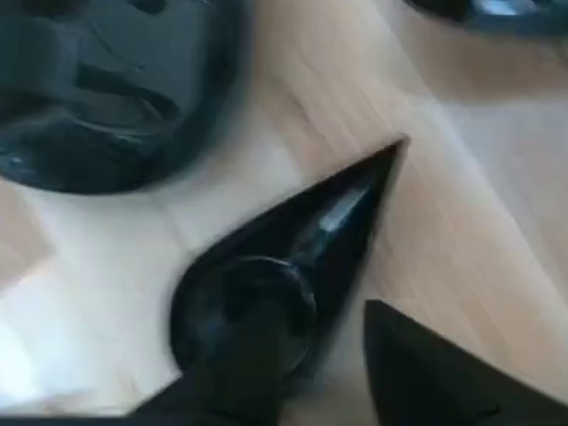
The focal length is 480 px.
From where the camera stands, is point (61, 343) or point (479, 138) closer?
point (479, 138)

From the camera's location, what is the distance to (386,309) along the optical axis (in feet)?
0.321

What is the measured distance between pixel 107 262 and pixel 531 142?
0.138 meters

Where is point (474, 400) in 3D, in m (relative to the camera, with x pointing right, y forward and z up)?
(0.025, 0.061, -0.024)

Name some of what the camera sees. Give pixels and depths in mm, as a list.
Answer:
- teardrop plate [286, 265]: 141 mm

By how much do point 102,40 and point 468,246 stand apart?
117 mm

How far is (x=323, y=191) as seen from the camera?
14.1 centimetres

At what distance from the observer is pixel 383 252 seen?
5.69 inches

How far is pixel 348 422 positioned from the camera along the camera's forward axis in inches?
5.85

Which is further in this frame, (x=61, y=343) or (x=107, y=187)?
(x=61, y=343)

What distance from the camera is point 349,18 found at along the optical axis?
144 millimetres

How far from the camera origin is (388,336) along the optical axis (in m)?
0.085

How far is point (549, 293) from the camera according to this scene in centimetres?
13.6

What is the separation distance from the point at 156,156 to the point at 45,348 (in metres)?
0.090

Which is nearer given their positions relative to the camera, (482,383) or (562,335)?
(482,383)

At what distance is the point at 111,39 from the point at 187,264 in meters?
0.070

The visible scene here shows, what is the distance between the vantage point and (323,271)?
140 millimetres

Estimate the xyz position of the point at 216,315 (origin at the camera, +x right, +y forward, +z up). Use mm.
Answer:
(-21, 148, -32)
